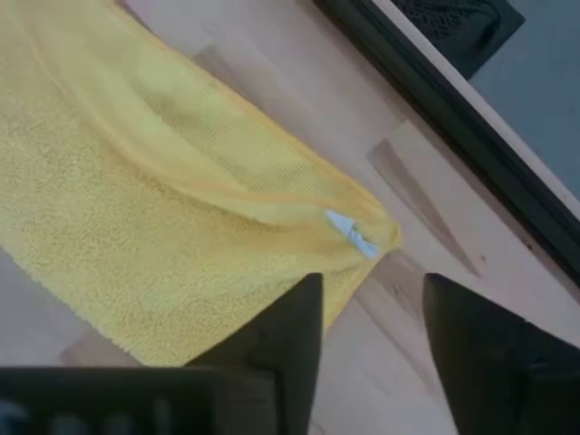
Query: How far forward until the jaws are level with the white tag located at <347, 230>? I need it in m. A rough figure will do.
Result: About 0.11 m along the axis.
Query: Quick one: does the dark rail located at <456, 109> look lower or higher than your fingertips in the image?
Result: In the image, the dark rail located at <456, 109> appears higher than the fingertips.
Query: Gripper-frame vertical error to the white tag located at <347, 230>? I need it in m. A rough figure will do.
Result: You'd move 0.03 m down.
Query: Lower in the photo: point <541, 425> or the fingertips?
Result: Point <541, 425> is lower in the photo.
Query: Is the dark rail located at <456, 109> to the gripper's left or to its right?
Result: Right.
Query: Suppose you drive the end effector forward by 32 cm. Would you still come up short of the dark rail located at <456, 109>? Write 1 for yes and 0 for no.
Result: 0
